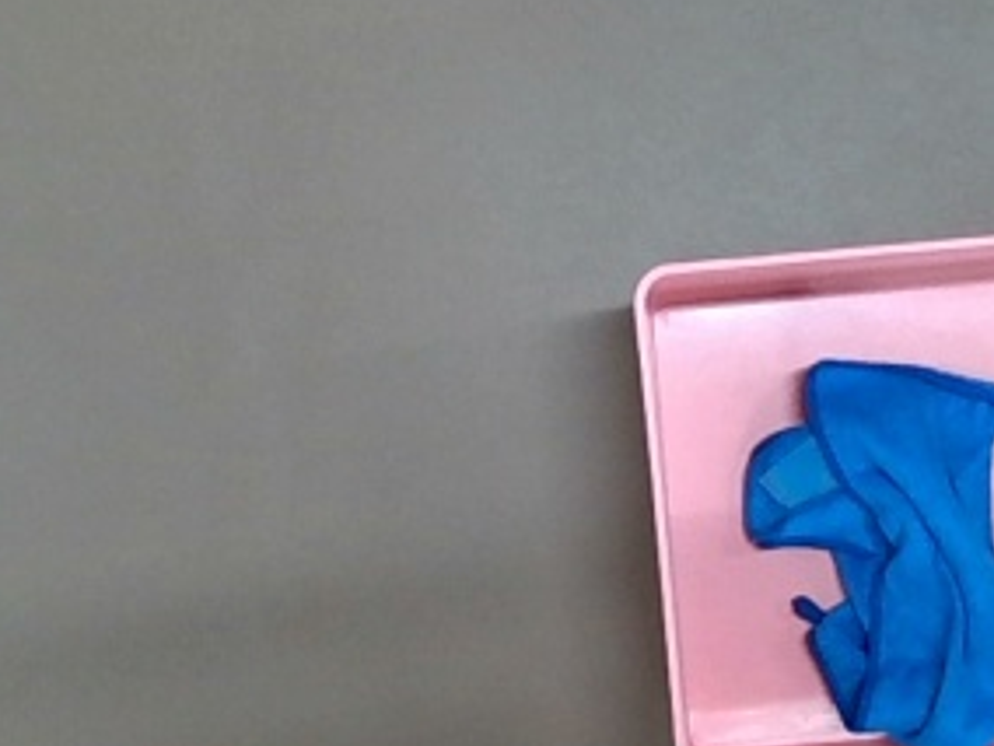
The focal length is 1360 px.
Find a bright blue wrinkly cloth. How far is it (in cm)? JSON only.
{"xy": [876, 481], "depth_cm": 60.9}
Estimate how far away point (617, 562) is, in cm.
64.4
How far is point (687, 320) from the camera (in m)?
0.629
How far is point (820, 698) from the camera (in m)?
0.651
